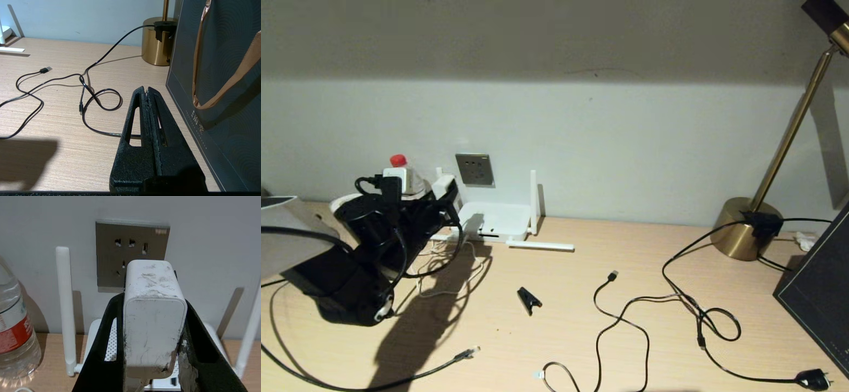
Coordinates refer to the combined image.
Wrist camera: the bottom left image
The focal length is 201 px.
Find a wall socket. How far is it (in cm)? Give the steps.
Position in the image: (131, 255)
Endpoints: (96, 256), (165, 256)
Size in pixels = 165 - 96 = 69 px
Actual size ≈ 8.5 cm
Distance = focal length · actual size / size in pixels = 201 · 8.5 / 69 = 24.8 cm
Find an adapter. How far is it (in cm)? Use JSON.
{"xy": [153, 313], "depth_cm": 8.9}
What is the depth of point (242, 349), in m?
0.269
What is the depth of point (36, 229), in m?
0.234
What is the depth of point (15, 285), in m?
0.213
